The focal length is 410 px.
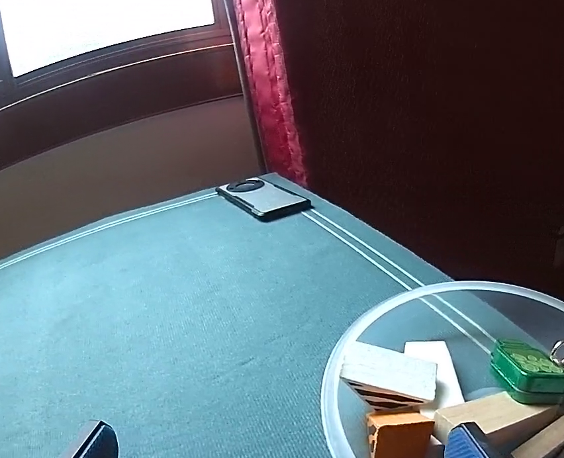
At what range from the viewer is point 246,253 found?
0.445 m

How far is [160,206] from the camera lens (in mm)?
616

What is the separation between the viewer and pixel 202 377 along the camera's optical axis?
0.911ft

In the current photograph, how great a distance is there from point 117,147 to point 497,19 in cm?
80.1

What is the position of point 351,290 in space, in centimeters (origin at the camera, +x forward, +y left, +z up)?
(36.3, -6.3, -5.5)

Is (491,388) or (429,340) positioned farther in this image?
(429,340)

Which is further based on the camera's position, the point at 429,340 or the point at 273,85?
the point at 273,85

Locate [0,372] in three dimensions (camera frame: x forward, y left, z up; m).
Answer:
(0.299, 0.266, -0.121)

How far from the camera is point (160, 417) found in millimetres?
246

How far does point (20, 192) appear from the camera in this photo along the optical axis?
2.189ft

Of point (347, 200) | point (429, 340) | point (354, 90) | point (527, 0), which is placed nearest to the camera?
point (429, 340)

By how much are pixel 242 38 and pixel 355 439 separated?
25.83 inches

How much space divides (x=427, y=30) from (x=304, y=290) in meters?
0.530

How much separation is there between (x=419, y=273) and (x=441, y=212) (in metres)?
0.420

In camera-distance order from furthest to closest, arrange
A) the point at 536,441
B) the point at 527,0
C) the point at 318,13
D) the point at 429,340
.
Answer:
1. the point at 527,0
2. the point at 318,13
3. the point at 429,340
4. the point at 536,441

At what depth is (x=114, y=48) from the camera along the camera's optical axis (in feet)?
2.565

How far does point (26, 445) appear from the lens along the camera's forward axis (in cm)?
22.3

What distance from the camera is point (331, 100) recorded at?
1.941 ft

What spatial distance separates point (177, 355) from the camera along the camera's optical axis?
302mm

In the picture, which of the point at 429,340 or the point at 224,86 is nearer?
the point at 429,340

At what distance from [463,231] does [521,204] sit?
0.742ft

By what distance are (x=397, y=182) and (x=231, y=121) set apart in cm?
35.6

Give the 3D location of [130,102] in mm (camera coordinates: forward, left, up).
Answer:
(719, 284, 250)
